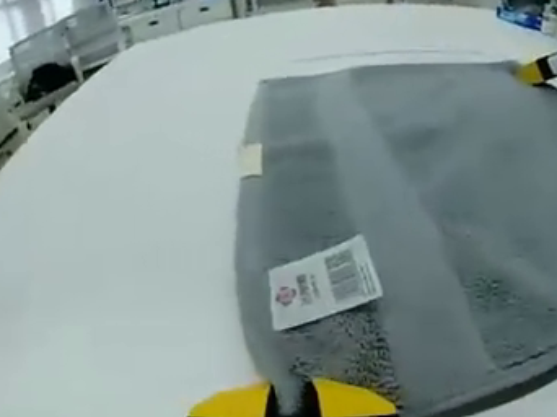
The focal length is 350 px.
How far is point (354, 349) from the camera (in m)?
0.128
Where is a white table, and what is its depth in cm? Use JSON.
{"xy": [72, 269], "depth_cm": 18.6}
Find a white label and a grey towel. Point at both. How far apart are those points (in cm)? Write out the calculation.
White label: pixel (326, 284), depth ≈ 15.2 cm
Grey towel: pixel (448, 238), depth ≈ 16.3 cm
Offset in the image plane ≈ 6.5 cm
Depth offset = 16.3 − 15.2 = 1.1 cm
Total distance = √(offset in the image plane² + depth offset²) = √(6.5² + 1.1²) = 6.6 cm
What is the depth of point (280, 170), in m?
0.226
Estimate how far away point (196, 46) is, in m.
0.633
